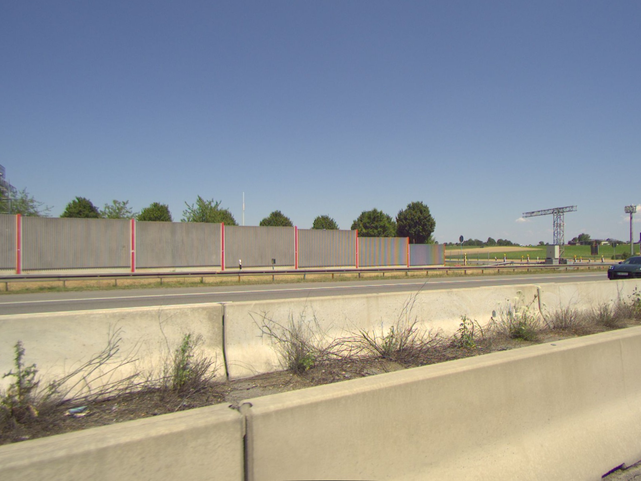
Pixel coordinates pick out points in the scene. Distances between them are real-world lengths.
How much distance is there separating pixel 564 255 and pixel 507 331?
44920 mm

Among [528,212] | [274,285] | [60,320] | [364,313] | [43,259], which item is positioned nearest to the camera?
[364,313]

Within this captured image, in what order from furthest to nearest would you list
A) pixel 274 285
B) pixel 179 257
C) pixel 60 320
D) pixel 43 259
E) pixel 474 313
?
pixel 179 257 → pixel 43 259 → pixel 274 285 → pixel 60 320 → pixel 474 313

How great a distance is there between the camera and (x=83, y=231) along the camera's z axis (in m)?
25.3

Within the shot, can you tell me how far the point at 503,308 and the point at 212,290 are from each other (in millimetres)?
11789

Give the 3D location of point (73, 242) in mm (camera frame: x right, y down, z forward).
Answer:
(-15371, 105, 25046)

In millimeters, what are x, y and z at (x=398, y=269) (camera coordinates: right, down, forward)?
(6524, 2329, 32776)

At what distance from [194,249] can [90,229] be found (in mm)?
6474

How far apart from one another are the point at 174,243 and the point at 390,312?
24912 mm

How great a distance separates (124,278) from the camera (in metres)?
22.7

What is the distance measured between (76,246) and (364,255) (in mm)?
22034

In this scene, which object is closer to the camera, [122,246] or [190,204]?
[122,246]

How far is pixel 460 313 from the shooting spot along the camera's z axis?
636 cm

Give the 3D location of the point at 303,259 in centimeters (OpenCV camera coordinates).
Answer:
(-143, 152, 3279)

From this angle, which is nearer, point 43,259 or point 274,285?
point 274,285

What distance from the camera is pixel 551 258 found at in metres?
43.7

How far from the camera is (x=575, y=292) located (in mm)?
8058

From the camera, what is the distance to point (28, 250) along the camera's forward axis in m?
24.0

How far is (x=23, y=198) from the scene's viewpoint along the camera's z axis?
5318 centimetres

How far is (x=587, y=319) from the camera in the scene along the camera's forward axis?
22.6 ft

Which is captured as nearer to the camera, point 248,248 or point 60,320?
point 60,320

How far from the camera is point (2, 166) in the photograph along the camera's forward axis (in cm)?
3134

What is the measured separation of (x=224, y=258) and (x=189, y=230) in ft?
10.4
